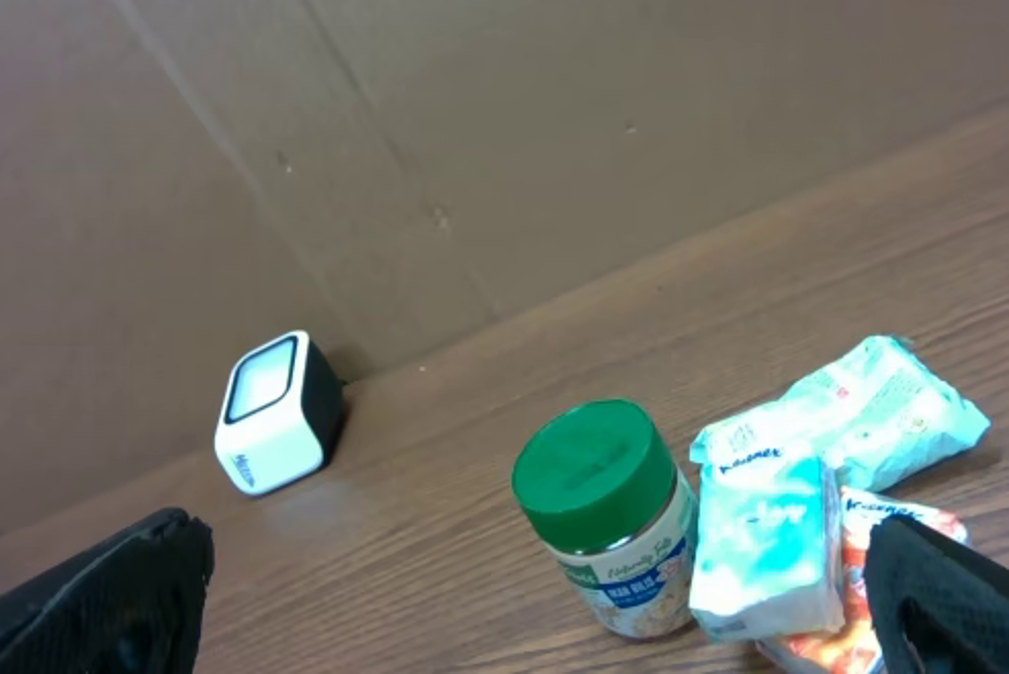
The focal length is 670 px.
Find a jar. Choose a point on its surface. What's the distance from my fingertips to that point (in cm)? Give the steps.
Where the fingertips would meet: pixel (549, 546), depth ≈ 9.5 cm
Jar: pixel (600, 486), depth ≈ 25.5 cm
Forward = object depth − fingertip depth = 25.5 − 9.5 = 16.0 cm
Right of the fingertips ≈ 1.9 cm
Down from the fingertips ≈ 3.6 cm
Straight-line distance = √(forward² + right² + down²) = √(16.0² + 1.9² + 3.6²) = 16.5 cm
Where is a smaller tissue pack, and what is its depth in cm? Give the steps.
Position in the image: (768, 570)
Opposite edges: (699, 545), (838, 541)
Size in pixels = √((838 − 699)² + (545 − 541)²) = 139 px
True size ≈ 4.9 cm
Distance from the camera = focal length × true size / size in pixels = 670 × 4.9 / 139 = 23.6 cm
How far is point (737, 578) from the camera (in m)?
0.23
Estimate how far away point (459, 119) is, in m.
0.58
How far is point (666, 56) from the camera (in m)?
0.55
